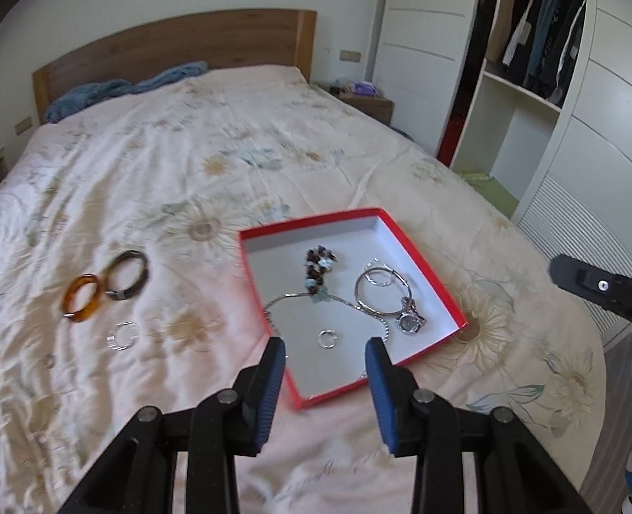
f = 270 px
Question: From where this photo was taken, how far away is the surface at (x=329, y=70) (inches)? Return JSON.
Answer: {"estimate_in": 65.5}

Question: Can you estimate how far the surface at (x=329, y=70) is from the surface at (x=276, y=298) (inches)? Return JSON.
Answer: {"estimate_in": 77.3}

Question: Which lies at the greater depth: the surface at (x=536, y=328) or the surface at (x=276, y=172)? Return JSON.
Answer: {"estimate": "surface at (x=276, y=172)"}

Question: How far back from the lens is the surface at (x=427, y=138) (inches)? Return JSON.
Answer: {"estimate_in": 57.7}

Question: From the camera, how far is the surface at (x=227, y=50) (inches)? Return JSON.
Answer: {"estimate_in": 49.0}

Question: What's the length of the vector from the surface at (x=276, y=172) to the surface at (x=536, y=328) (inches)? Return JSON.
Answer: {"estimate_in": 20.0}

